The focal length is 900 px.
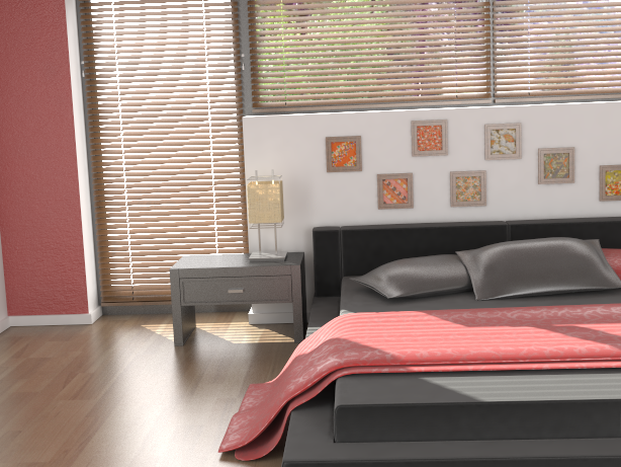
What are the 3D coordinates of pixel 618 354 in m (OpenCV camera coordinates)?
(1.10, 0.43, 3.21)

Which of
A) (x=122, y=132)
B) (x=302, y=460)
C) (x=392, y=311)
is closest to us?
(x=302, y=460)

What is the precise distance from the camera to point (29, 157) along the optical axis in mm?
5267

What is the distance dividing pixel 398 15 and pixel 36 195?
238cm

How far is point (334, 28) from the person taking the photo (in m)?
5.25

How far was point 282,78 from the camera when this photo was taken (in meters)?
5.32

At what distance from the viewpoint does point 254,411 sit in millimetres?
3605

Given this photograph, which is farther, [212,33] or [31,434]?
[212,33]

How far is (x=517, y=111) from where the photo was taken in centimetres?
500

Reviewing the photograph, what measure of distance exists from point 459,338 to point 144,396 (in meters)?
1.48

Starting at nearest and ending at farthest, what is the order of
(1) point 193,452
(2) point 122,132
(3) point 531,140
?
1. (1) point 193,452
2. (3) point 531,140
3. (2) point 122,132

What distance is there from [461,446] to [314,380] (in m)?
0.63

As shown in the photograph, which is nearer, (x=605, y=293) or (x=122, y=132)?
(x=605, y=293)

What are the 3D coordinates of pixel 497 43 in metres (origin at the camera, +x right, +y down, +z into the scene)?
(1.10, -1.12, 5.28)

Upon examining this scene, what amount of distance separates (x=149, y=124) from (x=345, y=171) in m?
1.27

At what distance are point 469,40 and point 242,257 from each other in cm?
183

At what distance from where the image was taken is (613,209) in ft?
16.6

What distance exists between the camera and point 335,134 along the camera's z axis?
16.6 ft

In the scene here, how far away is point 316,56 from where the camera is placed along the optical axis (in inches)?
207

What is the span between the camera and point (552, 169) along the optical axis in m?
5.04

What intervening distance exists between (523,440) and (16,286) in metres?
3.52

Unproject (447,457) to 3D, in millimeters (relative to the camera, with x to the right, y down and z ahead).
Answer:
(423, 689, 2778)

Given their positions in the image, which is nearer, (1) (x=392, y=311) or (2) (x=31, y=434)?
(2) (x=31, y=434)
